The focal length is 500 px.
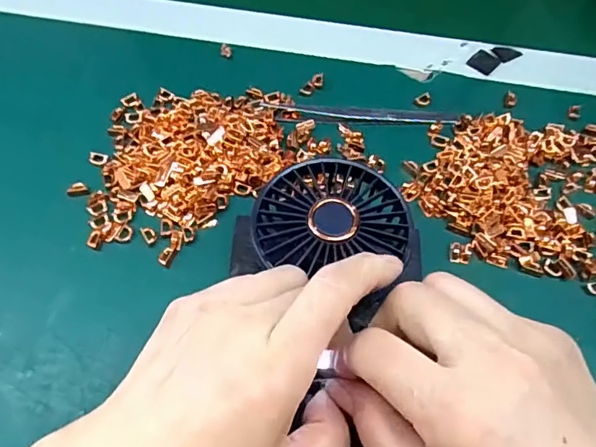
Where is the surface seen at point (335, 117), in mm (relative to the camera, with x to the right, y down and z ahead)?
(27, -78, 371)

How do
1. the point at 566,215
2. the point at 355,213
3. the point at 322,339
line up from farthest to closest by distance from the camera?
the point at 566,215 > the point at 355,213 > the point at 322,339

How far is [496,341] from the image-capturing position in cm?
17.3

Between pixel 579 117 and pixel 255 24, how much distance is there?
269 mm

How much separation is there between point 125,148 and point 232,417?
9.16 inches

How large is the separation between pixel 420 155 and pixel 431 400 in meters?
0.23

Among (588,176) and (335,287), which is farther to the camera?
(588,176)

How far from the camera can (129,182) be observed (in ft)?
1.09

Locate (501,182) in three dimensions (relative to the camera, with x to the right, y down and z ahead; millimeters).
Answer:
(137, -28, 341)

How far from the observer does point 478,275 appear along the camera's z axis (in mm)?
319

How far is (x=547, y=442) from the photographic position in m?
0.16

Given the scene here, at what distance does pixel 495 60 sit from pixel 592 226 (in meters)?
0.16

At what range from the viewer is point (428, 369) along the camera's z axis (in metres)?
0.17

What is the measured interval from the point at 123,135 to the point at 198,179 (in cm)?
7.1

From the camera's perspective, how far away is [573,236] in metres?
0.33

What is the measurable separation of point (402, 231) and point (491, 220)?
0.09 metres

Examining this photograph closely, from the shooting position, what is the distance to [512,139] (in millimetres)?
360

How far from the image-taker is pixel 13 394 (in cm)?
27.1

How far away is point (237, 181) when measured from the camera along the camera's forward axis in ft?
1.10

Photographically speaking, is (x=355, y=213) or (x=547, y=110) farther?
(x=547, y=110)

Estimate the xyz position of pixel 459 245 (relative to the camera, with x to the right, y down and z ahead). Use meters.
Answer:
(0.103, 0.014, 0.322)

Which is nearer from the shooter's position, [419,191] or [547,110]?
[419,191]

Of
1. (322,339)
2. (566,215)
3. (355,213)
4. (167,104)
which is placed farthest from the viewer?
(167,104)
